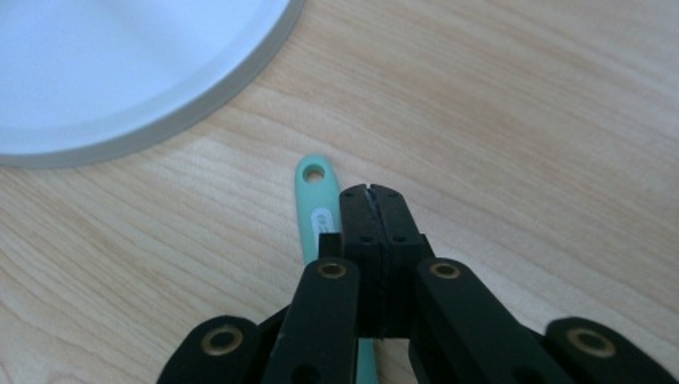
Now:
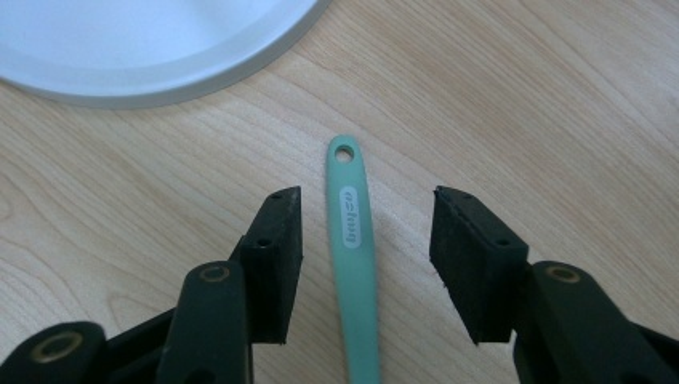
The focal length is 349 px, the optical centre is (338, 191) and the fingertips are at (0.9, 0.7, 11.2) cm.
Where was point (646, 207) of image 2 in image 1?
out of view
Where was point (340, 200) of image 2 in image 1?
[312, 225]
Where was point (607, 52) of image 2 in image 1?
[597, 28]
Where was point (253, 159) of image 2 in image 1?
[217, 196]
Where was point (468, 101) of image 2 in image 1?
[449, 101]
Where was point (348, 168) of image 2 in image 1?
[319, 189]
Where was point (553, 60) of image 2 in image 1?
[536, 46]
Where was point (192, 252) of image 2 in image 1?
[149, 310]
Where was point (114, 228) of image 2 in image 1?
[64, 292]
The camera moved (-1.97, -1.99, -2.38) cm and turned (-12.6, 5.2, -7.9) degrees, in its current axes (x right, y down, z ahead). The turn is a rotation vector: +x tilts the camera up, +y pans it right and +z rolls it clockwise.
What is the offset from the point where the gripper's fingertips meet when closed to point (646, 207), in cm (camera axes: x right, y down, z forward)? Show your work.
In image 1: out of view, so can't triangulate
Estimated depth ≈ 15.3 cm
Right of the camera = (x − centre x) × depth ÷ focal length = (646 − 338) × 15.3 ÷ 349 = 13.5 cm
Down from the camera = (y − centre y) × depth ÷ focal length = (207 − 191) × 15.3 ÷ 349 = 0.7 cm
Offset = (right, down, depth) − fingertips = (13.5, 0.7, 15.3) − (0.9, 0.7, 11.2) = (12.6, 0.0, 4.1) cm
If I closed now, would that point be between the fingertips? no
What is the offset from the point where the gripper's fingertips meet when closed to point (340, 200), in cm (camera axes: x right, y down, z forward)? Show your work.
In image 1: (312, 225)
Lens distortion: small
With the camera's turn undone = (312, 225) rotated by (12.6, -5.2, 7.9) degrees = (280, 142)
Parallax in x = 280 − 340 = -60 px
Pixels from centre = 280 − 338 = -58 px
Depth = (focal length × move right − pixels from centre × move ahead) ÷ parallax = (349 × (-1.97) − (-58) × (-2.38)) ÷ (-60) = (-687.53 − 138.04) ÷ (-60) = -825.57 ÷ (-60) = 13.8 cm
Right of the camera = (x − centre x) × depth ÷ focal length = (340 − 338) × 13.8 ÷ 349 = 0.1 cm
Down from the camera = (y − centre y) × depth ÷ focal length = (200 − 191) × 13.8 ÷ 349 = 0.4 cm
Offset = (right, down, depth) − fingertips = (0.1, 0.4, 13.8) − (0.9, 0.7, 11.2) = (-0.8, -0.3, 2.6) cm
If I closed now, would that point be between the fingertips? no
